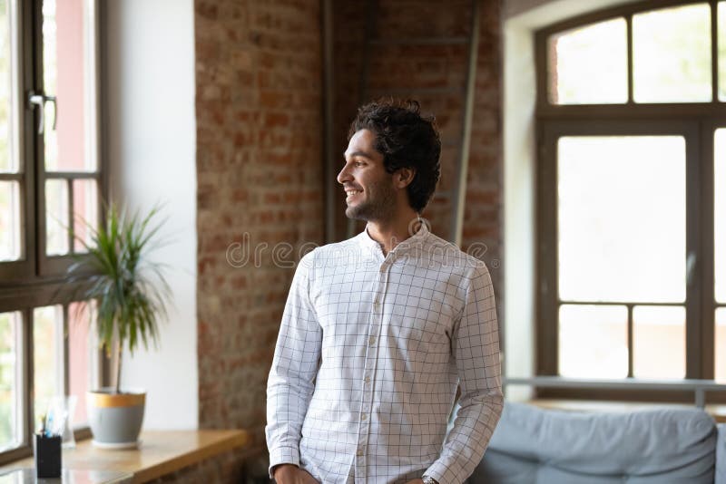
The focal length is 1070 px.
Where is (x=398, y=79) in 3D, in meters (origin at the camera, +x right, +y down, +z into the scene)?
(0.19, -0.84, 5.51)

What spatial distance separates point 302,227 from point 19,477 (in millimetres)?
2095

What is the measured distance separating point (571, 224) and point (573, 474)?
2.36 m

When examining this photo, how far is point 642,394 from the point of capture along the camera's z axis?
5746 mm

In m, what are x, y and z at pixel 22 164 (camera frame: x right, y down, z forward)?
(-1.27, -0.29, 3.99)

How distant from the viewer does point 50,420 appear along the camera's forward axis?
355cm

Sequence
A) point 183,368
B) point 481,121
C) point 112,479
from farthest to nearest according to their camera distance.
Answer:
point 481,121, point 183,368, point 112,479

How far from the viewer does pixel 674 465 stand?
3.53m

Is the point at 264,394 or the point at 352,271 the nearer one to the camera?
the point at 352,271

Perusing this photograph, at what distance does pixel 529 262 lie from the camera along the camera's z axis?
575 centimetres

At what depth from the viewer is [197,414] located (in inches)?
175

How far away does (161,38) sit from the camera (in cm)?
442

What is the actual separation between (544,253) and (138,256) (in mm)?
2499

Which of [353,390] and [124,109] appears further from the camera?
[124,109]

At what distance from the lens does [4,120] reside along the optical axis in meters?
3.93

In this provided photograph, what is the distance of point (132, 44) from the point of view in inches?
176

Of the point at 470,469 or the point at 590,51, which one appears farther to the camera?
the point at 590,51

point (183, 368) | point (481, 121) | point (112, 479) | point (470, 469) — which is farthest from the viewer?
point (481, 121)

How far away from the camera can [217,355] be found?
180 inches

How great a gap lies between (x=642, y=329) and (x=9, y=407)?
10.9ft

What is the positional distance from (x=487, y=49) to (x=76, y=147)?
2.18 m

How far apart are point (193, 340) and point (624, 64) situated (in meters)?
2.81

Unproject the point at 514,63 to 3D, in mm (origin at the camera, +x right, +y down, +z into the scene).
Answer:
(789, -932, 5566)
